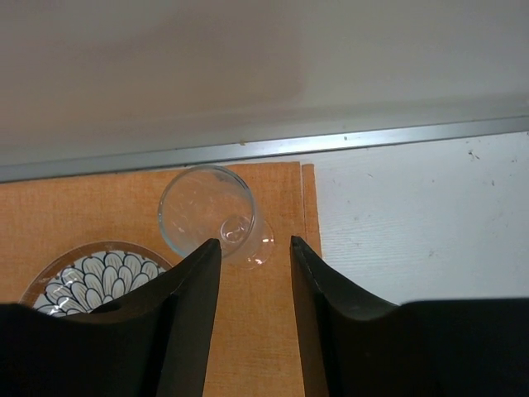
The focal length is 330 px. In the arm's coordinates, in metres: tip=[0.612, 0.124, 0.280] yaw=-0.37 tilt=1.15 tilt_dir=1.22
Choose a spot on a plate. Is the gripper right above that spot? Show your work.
Plate: pixel (96, 273)
Going straight down, the gripper lands at: (268, 273)
Gap right in the picture ≈ -0.195 m
Gap up in the picture ≈ 0.000 m
Picture right, in the arm's axes = (cos(yaw), sin(yaw)) = (cos(-0.37), sin(-0.37)) = (0.932, -0.362)
Picture up, in the arm's axes = (-sin(yaw), cos(yaw)) = (0.362, 0.932)
Move = gap right · picture right + gap up · picture up = -0.195 · (0.932, -0.362) + 0.000 · (0.362, 0.932) = (-0.182, 0.071) m
New position = tip + move = (0.612, 0.124) + (-0.182, 0.071) = (0.430, 0.195) m
Distance to move = √((-0.182)² + 0.071²) = 0.195 m
Lined up (within 0.02 m)? 0.195 ≥ 0.02, so no
